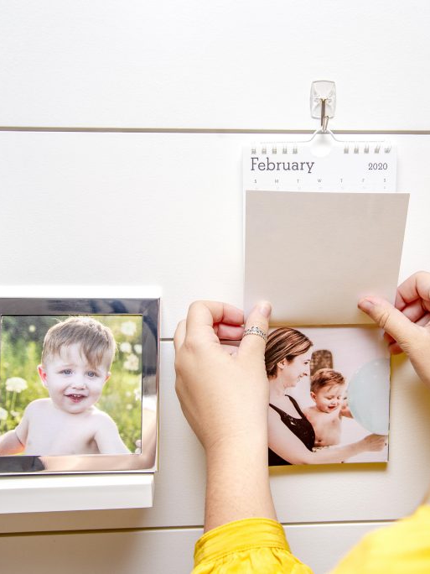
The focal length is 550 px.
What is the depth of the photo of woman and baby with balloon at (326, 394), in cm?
57.5
